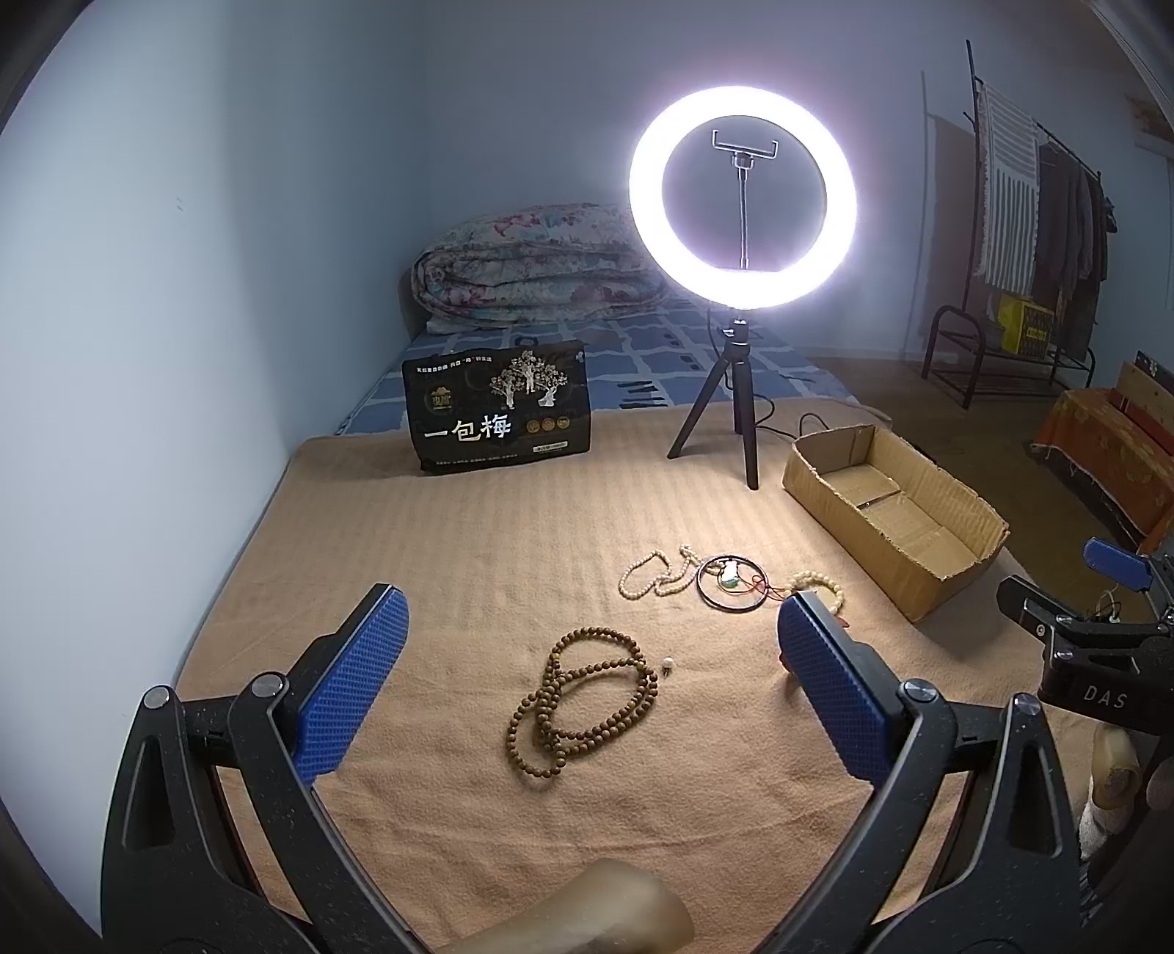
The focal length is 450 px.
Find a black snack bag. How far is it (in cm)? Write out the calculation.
Position in the image: (478, 405)
Opposite edges: (408, 416), (588, 395)
Apparent span = √((588 - 408)² + (416 - 395)²) = 181 px
Physical span ≈ 23.3 cm
Depth = focal length · physical span / apparent span = 450 · 23.3 / 181 = 57.9 cm
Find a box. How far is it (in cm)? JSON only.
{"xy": [919, 531], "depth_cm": 42.7}
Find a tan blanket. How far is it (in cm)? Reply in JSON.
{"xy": [727, 793], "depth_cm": 23.7}
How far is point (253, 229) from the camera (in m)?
0.45
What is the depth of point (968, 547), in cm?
38.4
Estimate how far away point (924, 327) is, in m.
1.76
